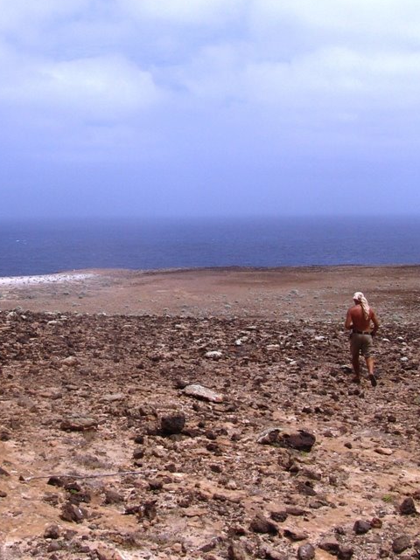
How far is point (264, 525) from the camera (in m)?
5.191
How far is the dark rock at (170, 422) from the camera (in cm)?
728.9
